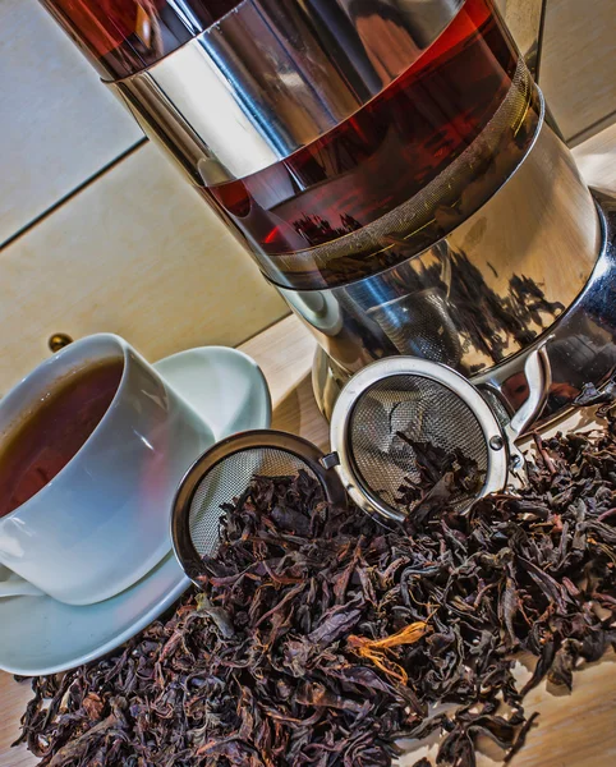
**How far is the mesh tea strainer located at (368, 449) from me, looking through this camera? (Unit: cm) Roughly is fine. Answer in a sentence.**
Its depth is about 31 centimeters.

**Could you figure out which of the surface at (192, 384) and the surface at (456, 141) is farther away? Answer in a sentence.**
I think the surface at (192, 384).

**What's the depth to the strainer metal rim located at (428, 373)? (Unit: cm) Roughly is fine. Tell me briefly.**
Around 29 centimeters.

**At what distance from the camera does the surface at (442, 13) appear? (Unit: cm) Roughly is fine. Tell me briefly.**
Looks like 26 centimeters.

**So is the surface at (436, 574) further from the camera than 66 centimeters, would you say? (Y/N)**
N

